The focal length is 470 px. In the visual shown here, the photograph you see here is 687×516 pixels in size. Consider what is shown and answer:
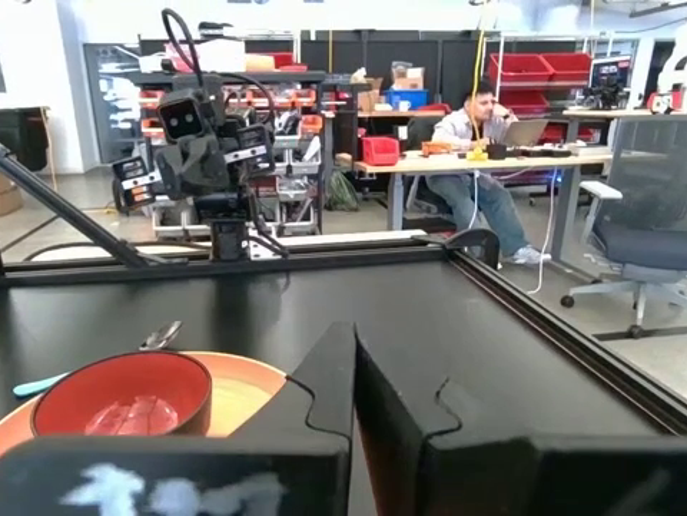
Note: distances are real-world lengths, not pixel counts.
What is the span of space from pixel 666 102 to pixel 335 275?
320.6 centimetres

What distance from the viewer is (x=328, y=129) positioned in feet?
7.997

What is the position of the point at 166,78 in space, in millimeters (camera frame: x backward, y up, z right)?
(-2181, 879, -866)

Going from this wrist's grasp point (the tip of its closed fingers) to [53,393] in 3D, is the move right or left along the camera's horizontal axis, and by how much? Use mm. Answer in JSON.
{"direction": "left", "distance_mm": 204}

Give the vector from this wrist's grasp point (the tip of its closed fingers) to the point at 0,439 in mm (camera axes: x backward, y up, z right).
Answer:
(-206, -115, -254)

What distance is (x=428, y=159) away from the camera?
2.394m

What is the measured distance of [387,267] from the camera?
2.478 ft

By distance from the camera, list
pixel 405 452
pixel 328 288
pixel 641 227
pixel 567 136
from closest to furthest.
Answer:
pixel 405 452 → pixel 328 288 → pixel 641 227 → pixel 567 136

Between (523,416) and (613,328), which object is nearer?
(523,416)

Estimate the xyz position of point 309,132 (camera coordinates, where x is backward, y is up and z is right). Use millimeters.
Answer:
(-2241, 610, -168)

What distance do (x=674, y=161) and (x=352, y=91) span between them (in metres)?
1.543

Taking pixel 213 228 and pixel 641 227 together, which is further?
pixel 641 227

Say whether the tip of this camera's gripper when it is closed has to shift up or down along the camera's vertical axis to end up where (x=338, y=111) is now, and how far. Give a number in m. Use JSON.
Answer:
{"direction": "up", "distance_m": 0.843}

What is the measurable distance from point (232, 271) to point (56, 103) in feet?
15.570

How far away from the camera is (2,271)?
2.177 feet

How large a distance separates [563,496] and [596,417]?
44.3 centimetres

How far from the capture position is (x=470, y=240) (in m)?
0.792

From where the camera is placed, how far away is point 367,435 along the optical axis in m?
0.087

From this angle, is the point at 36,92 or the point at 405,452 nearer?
the point at 405,452

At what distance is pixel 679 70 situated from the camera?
3.000 m

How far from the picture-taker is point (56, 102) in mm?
4314

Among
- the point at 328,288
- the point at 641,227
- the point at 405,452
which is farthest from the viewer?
the point at 641,227

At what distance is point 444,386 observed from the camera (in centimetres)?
7.2

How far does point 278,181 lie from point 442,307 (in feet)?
5.674

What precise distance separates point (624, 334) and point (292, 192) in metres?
1.662

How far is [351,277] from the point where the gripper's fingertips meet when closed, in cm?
59.6

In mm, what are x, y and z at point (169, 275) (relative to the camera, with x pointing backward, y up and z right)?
(-696, -28, -271)
